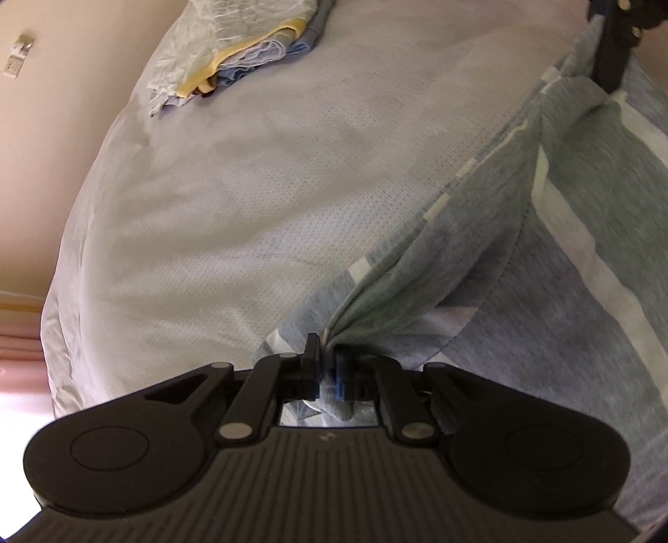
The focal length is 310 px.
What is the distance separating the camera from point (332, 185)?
16.5cm

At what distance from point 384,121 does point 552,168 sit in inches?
3.58

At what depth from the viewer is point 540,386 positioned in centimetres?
9.5

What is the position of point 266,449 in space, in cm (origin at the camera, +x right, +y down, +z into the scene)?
(-1.2, 3.7, 5.4)

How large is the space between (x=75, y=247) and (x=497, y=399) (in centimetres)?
67.7

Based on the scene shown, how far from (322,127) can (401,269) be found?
11.3cm

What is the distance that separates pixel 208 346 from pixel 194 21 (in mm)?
392

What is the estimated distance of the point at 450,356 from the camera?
11.5 cm

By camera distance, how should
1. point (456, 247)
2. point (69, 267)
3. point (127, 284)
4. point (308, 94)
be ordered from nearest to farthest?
point (456, 247) → point (308, 94) → point (127, 284) → point (69, 267)

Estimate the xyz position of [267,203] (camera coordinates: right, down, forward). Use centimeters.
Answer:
(-3.6, -3.8, 18.7)

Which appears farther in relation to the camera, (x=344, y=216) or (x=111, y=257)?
(x=111, y=257)

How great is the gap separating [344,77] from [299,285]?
130mm

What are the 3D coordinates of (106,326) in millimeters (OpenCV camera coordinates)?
(-195, 55, 222)

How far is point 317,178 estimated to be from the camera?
0.171m

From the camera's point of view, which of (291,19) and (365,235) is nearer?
(365,235)

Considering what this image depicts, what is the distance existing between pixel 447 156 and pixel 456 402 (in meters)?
0.109

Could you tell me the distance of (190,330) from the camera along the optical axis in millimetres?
197

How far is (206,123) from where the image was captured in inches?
9.18

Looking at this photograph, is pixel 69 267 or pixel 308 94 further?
pixel 69 267

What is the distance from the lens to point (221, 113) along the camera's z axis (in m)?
0.226

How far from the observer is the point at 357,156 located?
0.524 feet

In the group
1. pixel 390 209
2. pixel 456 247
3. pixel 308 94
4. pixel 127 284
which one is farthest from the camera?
pixel 127 284

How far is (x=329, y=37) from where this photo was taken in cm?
18.2
